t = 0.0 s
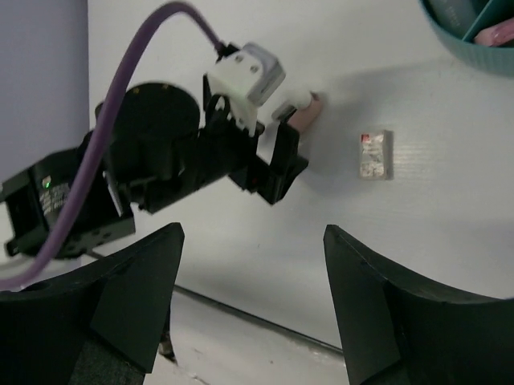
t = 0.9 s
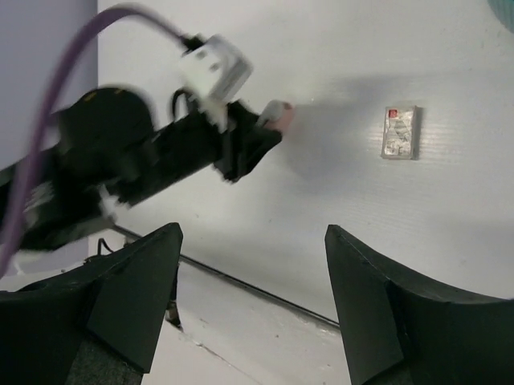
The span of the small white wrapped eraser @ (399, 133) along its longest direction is 55 mm.
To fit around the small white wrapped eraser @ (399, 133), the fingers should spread 37 mm.
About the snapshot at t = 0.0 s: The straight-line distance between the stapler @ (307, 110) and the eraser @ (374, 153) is 98 mm.
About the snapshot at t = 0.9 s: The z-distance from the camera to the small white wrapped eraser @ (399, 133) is 323 mm.
